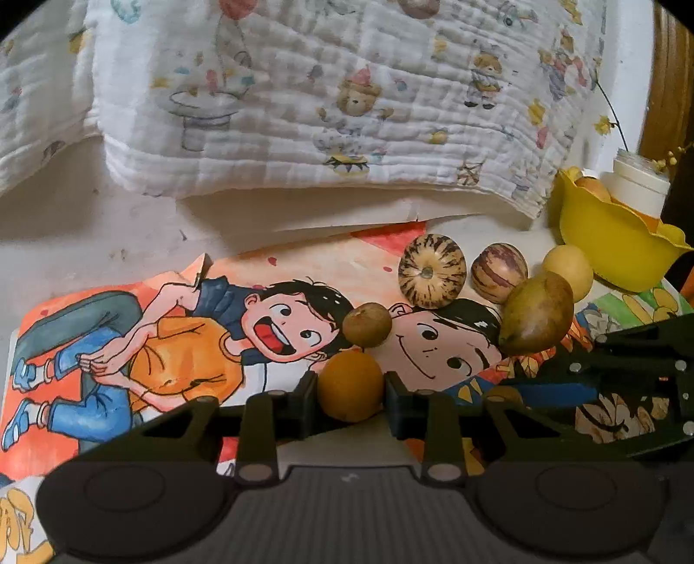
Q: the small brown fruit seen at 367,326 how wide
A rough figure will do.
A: 29 mm.
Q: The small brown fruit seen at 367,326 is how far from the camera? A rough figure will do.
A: 188 mm.
